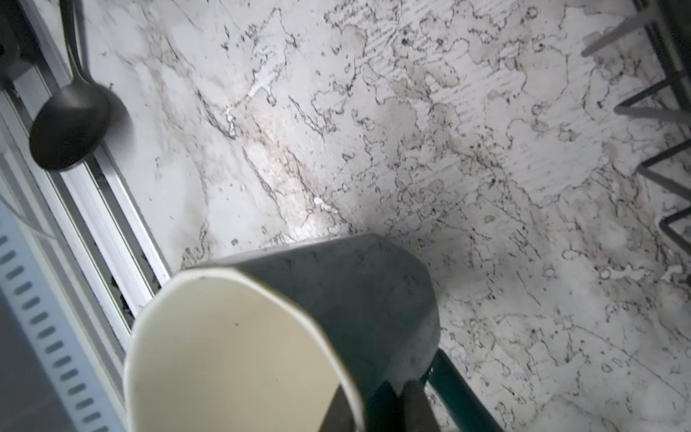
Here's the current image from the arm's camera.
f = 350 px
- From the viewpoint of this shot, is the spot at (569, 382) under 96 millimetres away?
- No
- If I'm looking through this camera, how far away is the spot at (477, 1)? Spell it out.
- One hundred sixty-eight millimetres
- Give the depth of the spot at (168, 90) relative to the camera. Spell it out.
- Two hundred seventeen millimetres
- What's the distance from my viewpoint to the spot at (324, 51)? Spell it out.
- One hundred ninety millimetres
